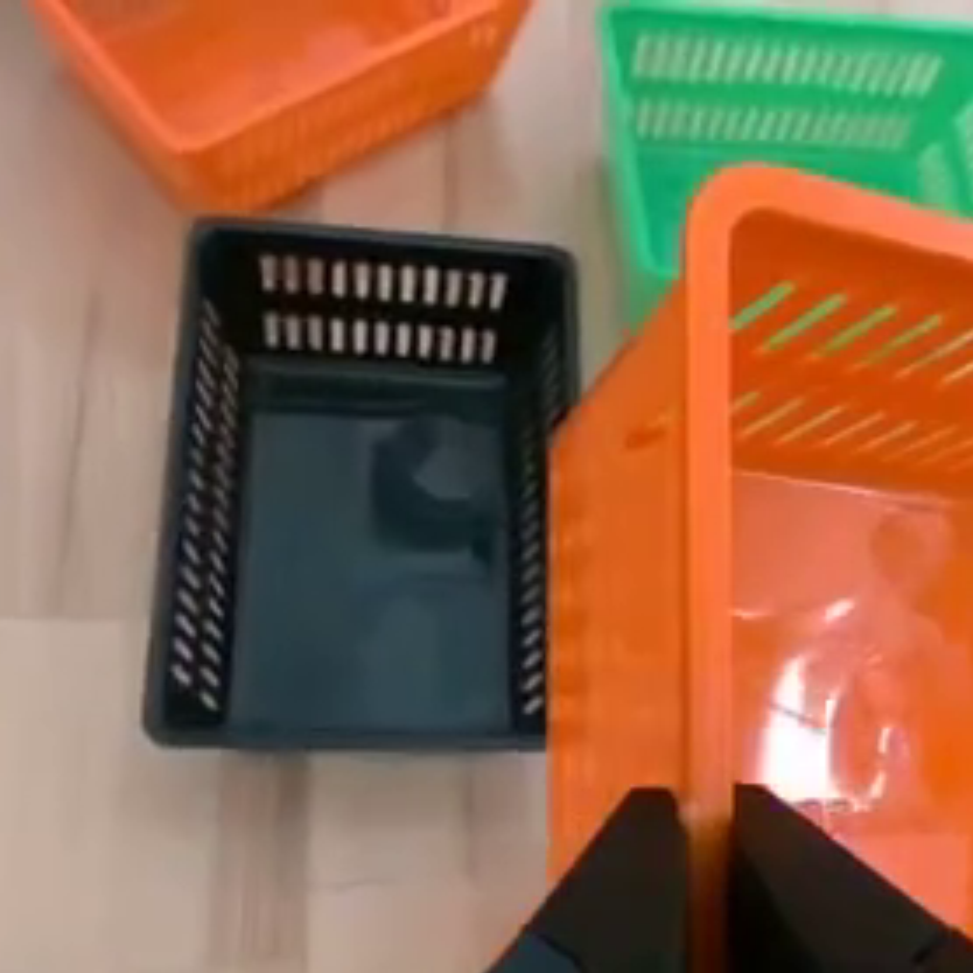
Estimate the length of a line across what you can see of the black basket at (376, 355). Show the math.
True size ~ 14.7 cm
Opposite edges: (341, 746), (388, 237)
Apparent size = sqrt((388 - 341)**2 + (746 - 237)**2) = 511 px
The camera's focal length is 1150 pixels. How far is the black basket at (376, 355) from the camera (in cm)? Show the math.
Depth = focal length * true size / apparent size = 1150 * 14.7 / 511 = 33.1 cm
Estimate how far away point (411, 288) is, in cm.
34.1
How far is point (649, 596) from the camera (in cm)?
10.4
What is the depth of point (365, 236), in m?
0.325
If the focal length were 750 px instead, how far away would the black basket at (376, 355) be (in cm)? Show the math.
Depth = focal length * true size / apparent size = 750 * 14.7 / 511 = 21.6 cm
